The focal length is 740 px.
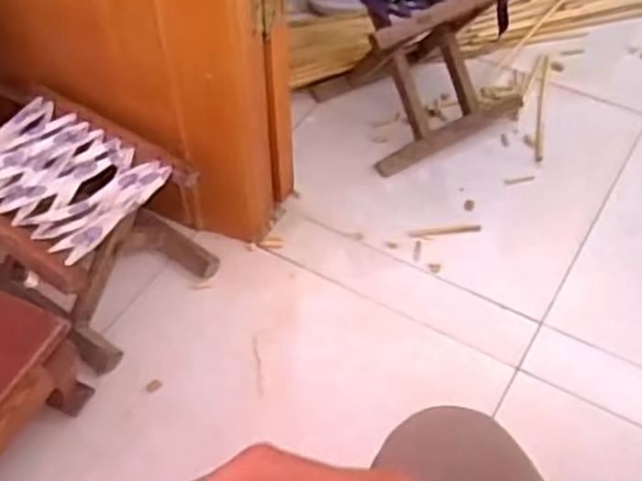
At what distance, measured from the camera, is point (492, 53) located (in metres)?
1.284

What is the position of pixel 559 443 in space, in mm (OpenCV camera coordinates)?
(276, 236, 838)

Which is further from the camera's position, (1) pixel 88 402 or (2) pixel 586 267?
(2) pixel 586 267

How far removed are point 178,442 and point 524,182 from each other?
628 millimetres

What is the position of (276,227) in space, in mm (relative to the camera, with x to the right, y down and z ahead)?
(-64, -17, 1056)

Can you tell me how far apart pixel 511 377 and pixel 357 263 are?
0.852ft

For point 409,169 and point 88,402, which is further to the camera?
point 409,169

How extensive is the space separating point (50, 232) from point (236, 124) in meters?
0.247

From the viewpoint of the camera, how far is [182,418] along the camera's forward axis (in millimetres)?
878

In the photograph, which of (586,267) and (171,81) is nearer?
(171,81)

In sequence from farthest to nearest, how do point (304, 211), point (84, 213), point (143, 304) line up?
point (304, 211) > point (143, 304) > point (84, 213)

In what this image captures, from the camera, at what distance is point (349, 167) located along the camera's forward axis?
1127 millimetres

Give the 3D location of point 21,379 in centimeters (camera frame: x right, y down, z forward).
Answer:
(-30.4, 14.1, 73.1)

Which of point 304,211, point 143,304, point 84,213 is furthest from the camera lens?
point 304,211

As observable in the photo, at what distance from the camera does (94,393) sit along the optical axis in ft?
2.886

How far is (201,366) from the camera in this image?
0.915 m

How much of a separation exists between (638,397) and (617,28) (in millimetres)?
717

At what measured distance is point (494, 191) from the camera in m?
1.108

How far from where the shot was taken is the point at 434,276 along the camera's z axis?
101.4cm

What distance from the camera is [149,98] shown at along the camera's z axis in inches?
36.90

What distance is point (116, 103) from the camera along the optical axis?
0.974m

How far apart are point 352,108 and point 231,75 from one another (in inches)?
16.21

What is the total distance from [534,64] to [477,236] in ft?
1.241
